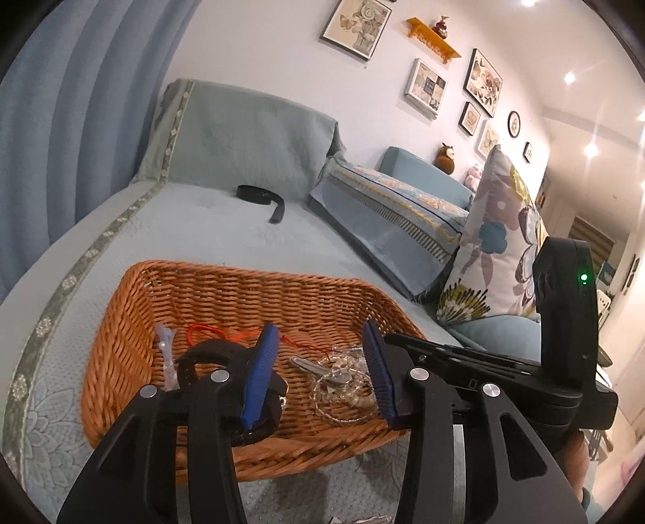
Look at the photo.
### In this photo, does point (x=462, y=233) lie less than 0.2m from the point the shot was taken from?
Nope

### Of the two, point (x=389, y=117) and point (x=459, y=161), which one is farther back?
Point (x=459, y=161) is farther.

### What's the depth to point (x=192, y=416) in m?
Close to 0.06m.

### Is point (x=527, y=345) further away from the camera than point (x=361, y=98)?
Nope

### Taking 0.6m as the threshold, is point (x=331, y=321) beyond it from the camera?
Nope

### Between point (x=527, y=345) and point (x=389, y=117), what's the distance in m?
Approximately 1.34m.

